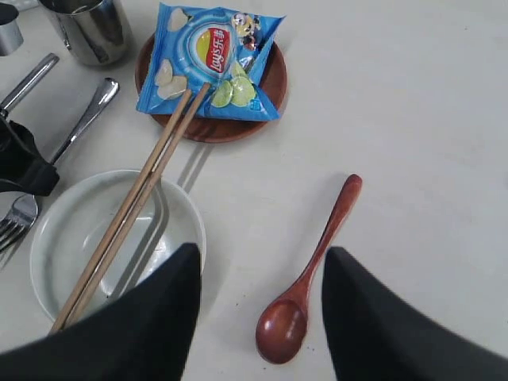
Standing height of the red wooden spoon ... 2 cm
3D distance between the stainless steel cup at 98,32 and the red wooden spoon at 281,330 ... 31 cm
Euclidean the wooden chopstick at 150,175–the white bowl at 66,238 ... 9 cm
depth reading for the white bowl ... 32 cm
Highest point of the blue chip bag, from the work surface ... 6 cm
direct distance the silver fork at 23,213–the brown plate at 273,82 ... 26 cm
